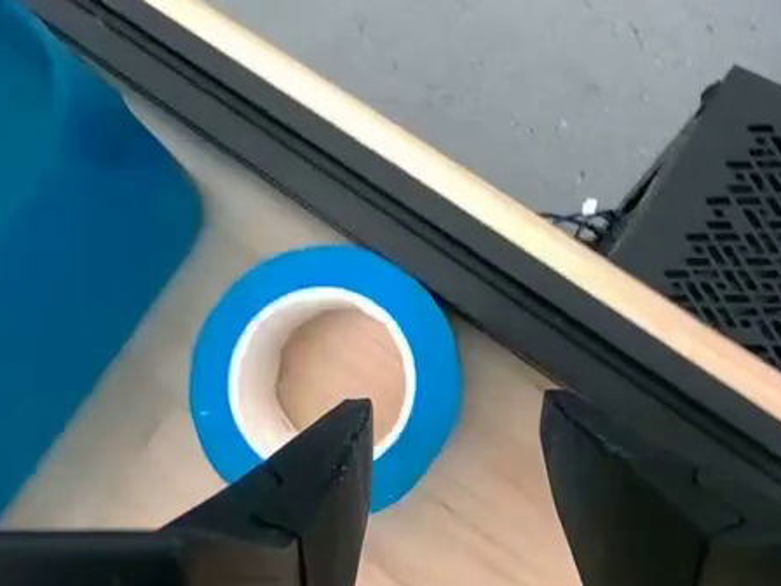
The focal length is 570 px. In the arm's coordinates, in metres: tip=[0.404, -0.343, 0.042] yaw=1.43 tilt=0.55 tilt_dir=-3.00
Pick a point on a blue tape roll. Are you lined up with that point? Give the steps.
Blue tape roll: pixel (316, 279)
Going straight down, the gripper lands at: (458, 411)
Gap right in the picture ≈ -0.030 m
Gap up in the picture ≈ 0.028 m
Picture right, in the arm's axes = (cos(yaw), sin(yaw)) = (cos(1.43), sin(1.43)) = (0.140, 0.990)
Picture up, in the arm's axes = (-sin(yaw), cos(yaw)) = (-0.990, 0.140)
Move = gap right × picture right + gap up × picture up = -0.030 × (0.140, 0.990) + 0.028 × (-0.990, 0.140) = (-0.032, -0.026) m
Goal = tip + move = (0.404, -0.343) + (-0.032, -0.026) = (0.372, -0.369) m
Distance to move = √((-0.032)² + (-0.026)²) = 0.041 m
Lined up (within 0.02 m)? 0.041 ≥ 0.02, so no
